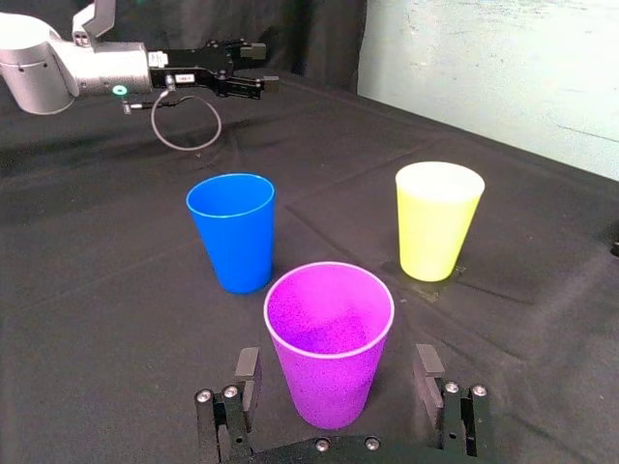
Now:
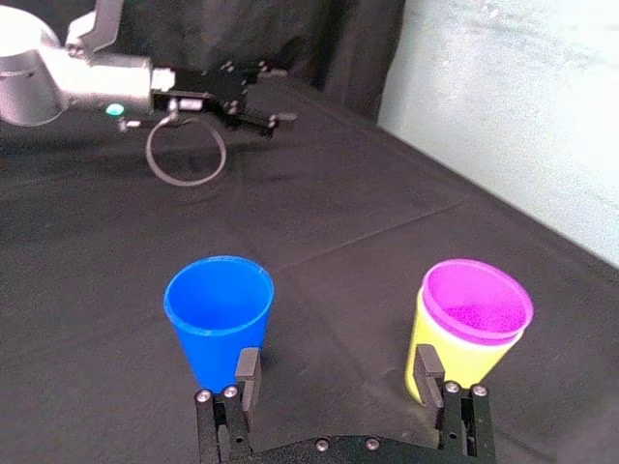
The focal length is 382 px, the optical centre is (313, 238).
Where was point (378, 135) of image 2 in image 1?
[358, 101]
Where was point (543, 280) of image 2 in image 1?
[517, 187]
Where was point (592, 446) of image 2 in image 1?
[565, 291]
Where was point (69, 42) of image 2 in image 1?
[75, 30]
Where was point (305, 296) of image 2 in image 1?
[306, 221]
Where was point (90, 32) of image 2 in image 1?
[91, 20]
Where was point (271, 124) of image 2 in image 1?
[257, 85]
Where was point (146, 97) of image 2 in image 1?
[146, 75]
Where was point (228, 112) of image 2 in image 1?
[219, 78]
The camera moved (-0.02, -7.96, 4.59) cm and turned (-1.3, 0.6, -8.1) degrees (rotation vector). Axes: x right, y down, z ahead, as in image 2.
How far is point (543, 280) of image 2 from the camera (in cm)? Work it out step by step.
Same point in image 1: (517, 187)
Lens distortion: small
Corrected for the turn = (517, 187) rotated by (1.3, -0.6, 8.1) degrees = (518, 207)
Parallax in y = 207 - 280 = -73 px
Pixels from centre = 207 - 238 = -31 px
Depth = (focal length * move down - pixels from centre * move ahead) / parallax = (382 * (-7.96) - (-31) * 4.59) / (-73) = (-3040.72 - (-142.29)) / (-73) = -2898.43 / (-73) = 39.7 cm
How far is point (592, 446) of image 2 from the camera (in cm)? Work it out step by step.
Same point in image 1: (565, 291)
Lens distortion: small
Corrected for the turn = (565, 291) rotated by (1.3, -0.6, 8.1) degrees = (549, 316)
Parallax in y = 316 - 446 = -130 px
Pixels from centre = 316 - 238 = 78 px
Depth = (focal length * move down - pixels from centre * move ahead) / parallax = (382 * (-7.96) - 78 * 4.59) / (-130) = (-3040.72 - 358.02) / (-130) = -3398.74 / (-130) = 26.1 cm
